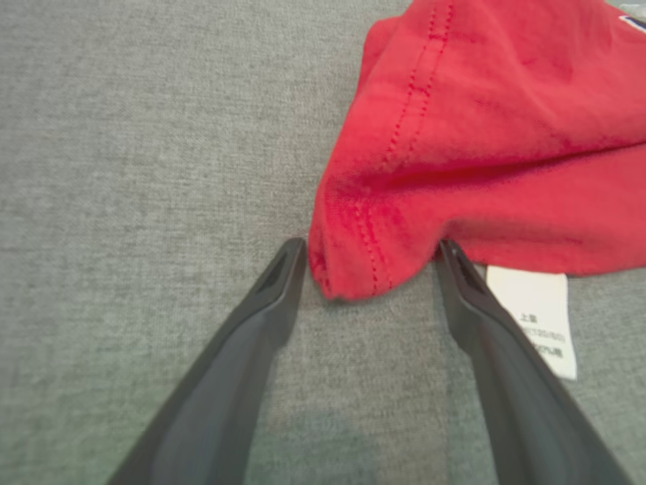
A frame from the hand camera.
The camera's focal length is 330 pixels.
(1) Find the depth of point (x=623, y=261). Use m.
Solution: about 0.104 m
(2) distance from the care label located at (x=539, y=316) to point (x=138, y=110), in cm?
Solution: about 14.4 cm
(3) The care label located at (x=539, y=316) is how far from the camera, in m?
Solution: about 0.094 m
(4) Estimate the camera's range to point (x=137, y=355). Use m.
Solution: about 0.082 m
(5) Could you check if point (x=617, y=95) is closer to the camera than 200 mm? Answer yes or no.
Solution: yes
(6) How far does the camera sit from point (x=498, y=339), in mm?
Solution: about 67 mm
